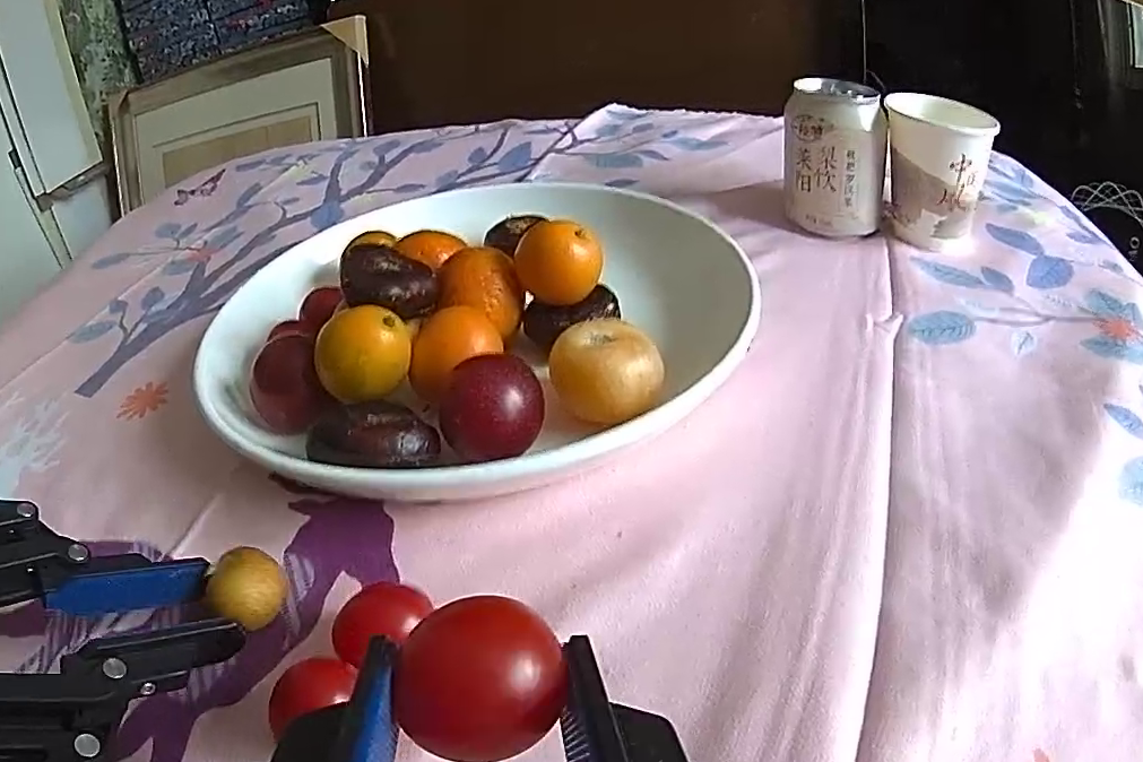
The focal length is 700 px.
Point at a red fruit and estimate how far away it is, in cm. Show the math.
Location: (492, 407)
Opposite edges: (439, 412), (543, 402)
Size in pixels = √((543 − 439)² + (412 − 402)²) = 104 px
True size ≈ 3.6 cm
Distance from the camera = focal length × true size ÷ size in pixels = 700 × 3.6 ÷ 104 = 24.2 cm
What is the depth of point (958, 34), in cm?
68.3
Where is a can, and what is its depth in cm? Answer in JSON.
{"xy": [831, 115], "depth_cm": 31.5}
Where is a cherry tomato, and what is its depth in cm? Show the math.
Location: (479, 672)
Opposite edges: (395, 678), (565, 678)
Size in pixels = 565 − 395 = 170 px
True size ≈ 2.7 cm
Distance from the camera = focal length × true size ÷ size in pixels = 700 × 2.7 ÷ 170 = 11.1 cm
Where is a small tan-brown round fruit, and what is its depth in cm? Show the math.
Location: (605, 366)
Opposite edges: (548, 371), (664, 371)
Size in pixels = 664 − 548 = 116 px
True size ≈ 4.2 cm
Distance from the camera = focal length × true size ÷ size in pixels = 700 × 4.2 ÷ 116 = 25.3 cm
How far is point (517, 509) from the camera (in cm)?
24.8
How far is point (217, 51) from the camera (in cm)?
123.8
